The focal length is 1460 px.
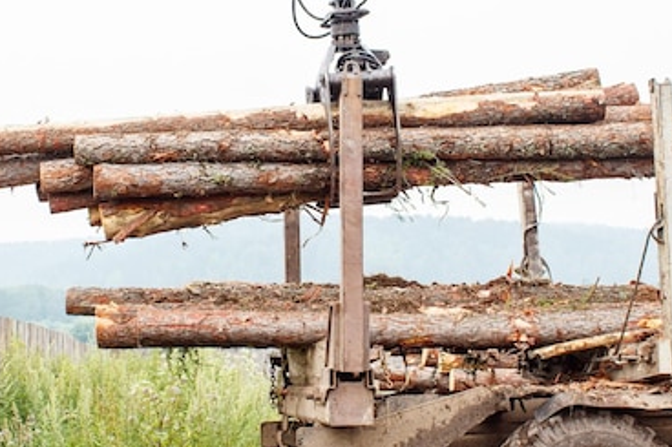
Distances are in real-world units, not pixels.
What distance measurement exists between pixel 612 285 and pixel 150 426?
3516mm

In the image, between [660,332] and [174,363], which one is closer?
[660,332]

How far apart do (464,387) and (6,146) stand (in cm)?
352

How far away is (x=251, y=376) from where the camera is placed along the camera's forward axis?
45.7ft

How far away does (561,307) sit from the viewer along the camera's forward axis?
9.72 meters

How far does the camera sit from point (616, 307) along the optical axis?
9685 millimetres

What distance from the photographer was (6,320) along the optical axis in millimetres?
13036

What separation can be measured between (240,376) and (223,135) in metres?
4.15

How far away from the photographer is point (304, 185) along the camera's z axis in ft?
32.0

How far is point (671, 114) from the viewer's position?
29.3ft

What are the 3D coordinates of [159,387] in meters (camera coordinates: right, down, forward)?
(-1.47, 1.37, 12.19)

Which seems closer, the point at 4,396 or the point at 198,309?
the point at 198,309

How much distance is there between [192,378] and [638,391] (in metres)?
4.59

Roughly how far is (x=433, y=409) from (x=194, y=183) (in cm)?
226

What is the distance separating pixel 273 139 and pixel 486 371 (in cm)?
209

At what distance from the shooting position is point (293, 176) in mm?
9719

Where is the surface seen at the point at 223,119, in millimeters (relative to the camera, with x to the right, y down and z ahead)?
(-767, -711, 9959)

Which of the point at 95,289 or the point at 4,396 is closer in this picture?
the point at 95,289

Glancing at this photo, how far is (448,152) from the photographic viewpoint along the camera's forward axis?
9.94 meters

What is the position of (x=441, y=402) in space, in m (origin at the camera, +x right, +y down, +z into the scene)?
(0.62, 1.05, 8.61)

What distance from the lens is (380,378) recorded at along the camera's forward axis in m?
8.87
